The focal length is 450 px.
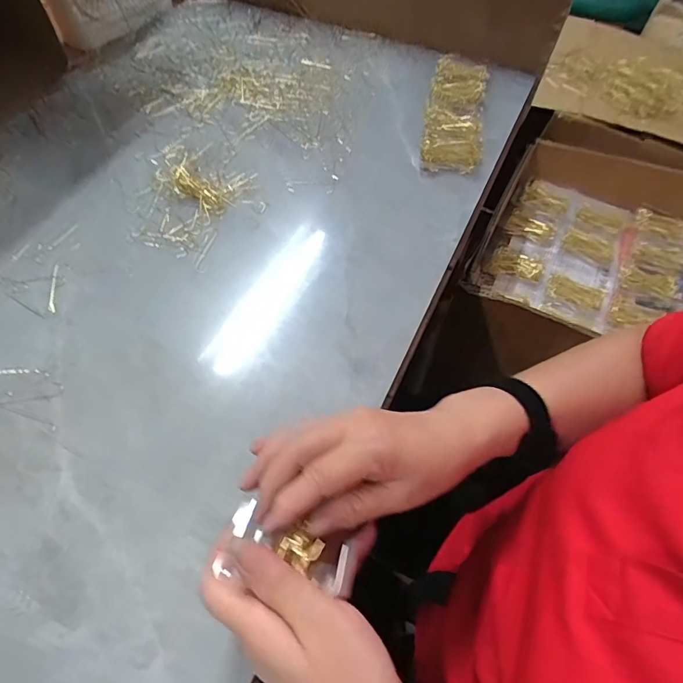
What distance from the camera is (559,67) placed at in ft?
2.773

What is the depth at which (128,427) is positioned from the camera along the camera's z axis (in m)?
0.353

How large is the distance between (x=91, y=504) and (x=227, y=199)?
1.067ft

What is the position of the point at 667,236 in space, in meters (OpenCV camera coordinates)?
(0.496, -0.160, 0.683)

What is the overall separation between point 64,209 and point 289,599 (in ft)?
1.522

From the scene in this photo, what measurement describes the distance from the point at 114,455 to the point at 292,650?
207 millimetres

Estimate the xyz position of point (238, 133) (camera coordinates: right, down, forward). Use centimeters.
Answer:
(-13.1, -26.5, 57.1)

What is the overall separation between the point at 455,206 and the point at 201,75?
43.2 centimetres

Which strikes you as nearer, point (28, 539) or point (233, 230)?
point (28, 539)

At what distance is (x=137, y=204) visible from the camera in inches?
19.46

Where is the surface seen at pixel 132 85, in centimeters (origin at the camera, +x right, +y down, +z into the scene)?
(-29.3, -36.0, 63.1)

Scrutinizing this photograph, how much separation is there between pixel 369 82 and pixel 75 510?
624 millimetres

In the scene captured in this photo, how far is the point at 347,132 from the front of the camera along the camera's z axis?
22.59 inches

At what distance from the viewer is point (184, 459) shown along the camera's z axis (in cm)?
33.6

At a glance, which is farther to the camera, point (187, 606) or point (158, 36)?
point (158, 36)

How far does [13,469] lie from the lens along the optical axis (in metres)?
0.336

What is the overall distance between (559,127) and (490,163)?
0.355 meters

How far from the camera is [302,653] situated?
207mm

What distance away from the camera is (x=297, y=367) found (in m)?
0.389

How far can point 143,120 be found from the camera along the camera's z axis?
1.906ft

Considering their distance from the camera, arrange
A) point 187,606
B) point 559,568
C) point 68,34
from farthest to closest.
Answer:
point 68,34, point 187,606, point 559,568

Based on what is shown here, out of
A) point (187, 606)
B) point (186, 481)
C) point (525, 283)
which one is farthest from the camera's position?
point (525, 283)

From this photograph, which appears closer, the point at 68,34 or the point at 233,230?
the point at 233,230
